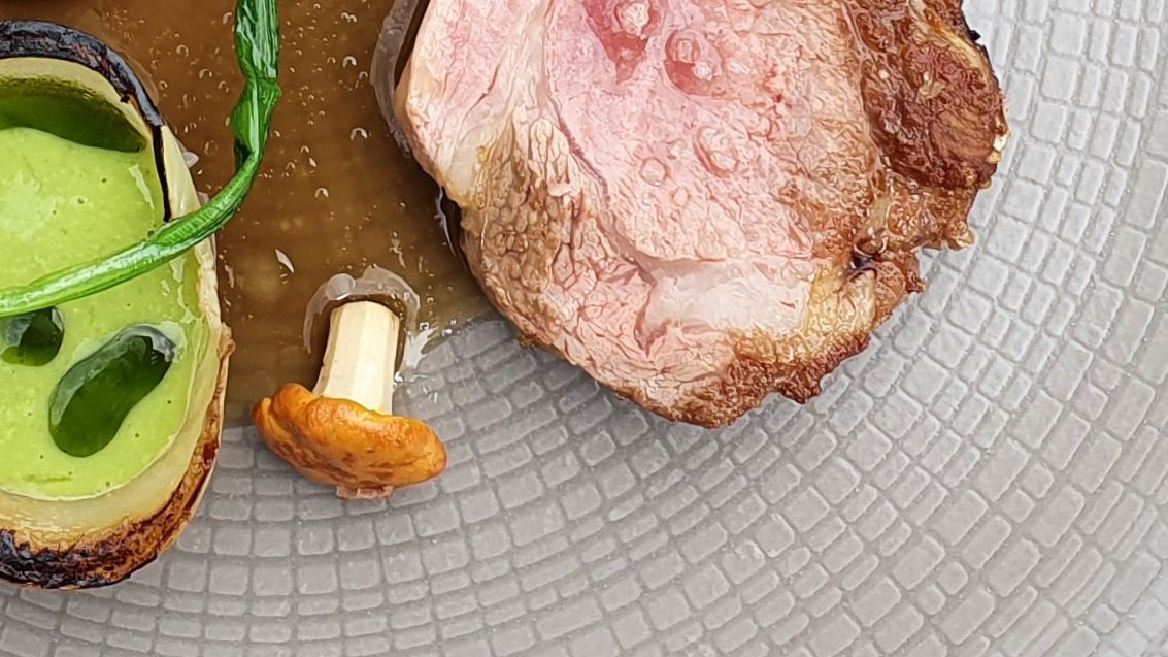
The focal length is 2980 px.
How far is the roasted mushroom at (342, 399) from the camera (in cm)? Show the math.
Edges: (373, 272), (372, 497)
True size ≈ 2.5 cm
Size in the image = √((373 − 372)² + (497 − 272)²) = 225 px
Distance from the camera = focal length × true size ÷ size in the image = 2980 × 2.5 ÷ 225 = 33.1 cm
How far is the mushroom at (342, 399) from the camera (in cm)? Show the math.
Edges: (374, 272), (374, 497)
True size ≈ 2.4 cm
Size in the image = 497 − 272 = 225 px
Distance from the camera = focal length × true size ÷ size in the image = 2980 × 2.4 ÷ 225 = 31.8 cm
